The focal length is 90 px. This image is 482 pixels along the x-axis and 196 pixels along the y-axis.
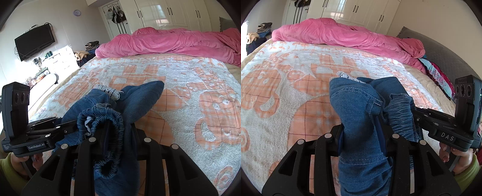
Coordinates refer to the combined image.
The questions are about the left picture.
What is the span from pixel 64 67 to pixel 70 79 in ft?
3.087

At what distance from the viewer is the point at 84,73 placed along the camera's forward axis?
0.578 meters

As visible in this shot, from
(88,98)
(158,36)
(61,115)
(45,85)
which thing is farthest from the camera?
(45,85)

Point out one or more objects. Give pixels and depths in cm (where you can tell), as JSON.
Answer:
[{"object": "wall TV", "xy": [34, 42]}, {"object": "gathered elastic waistband", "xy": [111, 120], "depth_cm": 10.0}, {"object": "pants", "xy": [150, 89], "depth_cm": 13.3}]

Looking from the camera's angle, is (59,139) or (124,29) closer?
(59,139)

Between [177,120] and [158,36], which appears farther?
[158,36]

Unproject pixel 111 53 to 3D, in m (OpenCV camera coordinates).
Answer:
(-0.065, -0.364, 0.669)

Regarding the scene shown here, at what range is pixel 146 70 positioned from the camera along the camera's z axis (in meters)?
0.366

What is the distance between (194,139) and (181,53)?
0.540 meters

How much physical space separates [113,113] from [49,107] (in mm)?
458

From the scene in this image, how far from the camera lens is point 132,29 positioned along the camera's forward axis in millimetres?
1914

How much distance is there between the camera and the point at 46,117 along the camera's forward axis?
325 mm

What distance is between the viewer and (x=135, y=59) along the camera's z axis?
49.5 centimetres

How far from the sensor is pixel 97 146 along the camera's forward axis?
0.226 feet

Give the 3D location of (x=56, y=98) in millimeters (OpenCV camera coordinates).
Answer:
(-344, -1, 418)

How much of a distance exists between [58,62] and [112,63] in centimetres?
115.8

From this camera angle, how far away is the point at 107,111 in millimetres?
100

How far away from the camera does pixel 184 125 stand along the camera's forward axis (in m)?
0.149
